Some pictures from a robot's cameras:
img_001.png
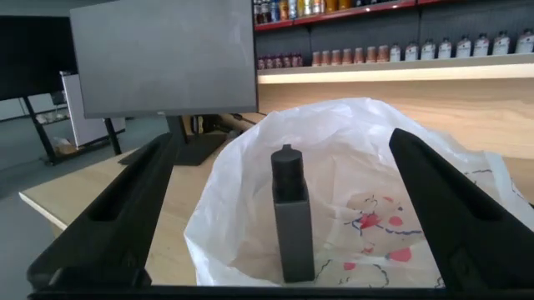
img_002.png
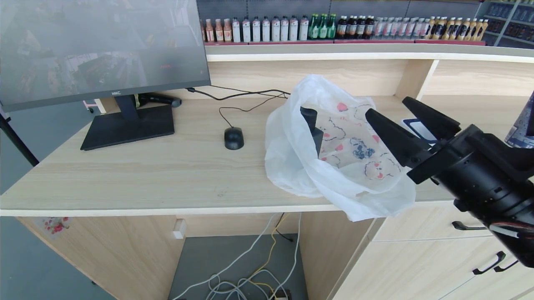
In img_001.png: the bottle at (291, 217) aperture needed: 3.3 cm
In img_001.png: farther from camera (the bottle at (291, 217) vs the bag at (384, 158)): The bag
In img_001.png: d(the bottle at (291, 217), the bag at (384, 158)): 15.8 cm
